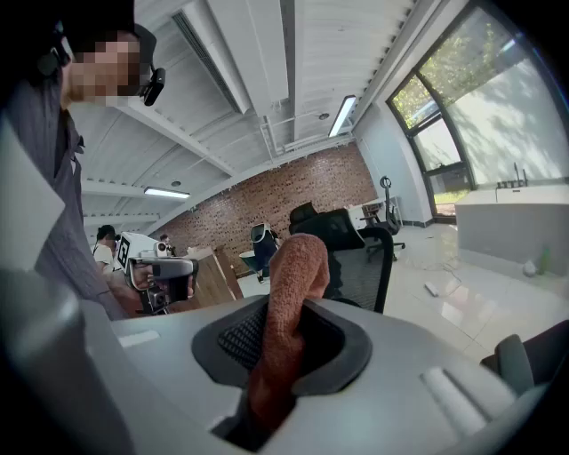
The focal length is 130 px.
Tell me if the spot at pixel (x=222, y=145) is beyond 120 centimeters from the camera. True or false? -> true
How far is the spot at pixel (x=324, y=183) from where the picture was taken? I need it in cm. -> 332.4 centimeters
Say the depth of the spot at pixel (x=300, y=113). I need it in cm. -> 197.1 centimeters
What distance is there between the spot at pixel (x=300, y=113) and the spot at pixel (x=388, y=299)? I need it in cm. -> 304.6 centimeters
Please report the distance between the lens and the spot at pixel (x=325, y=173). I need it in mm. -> 3306 millimeters
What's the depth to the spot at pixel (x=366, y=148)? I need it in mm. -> 2911 millimeters
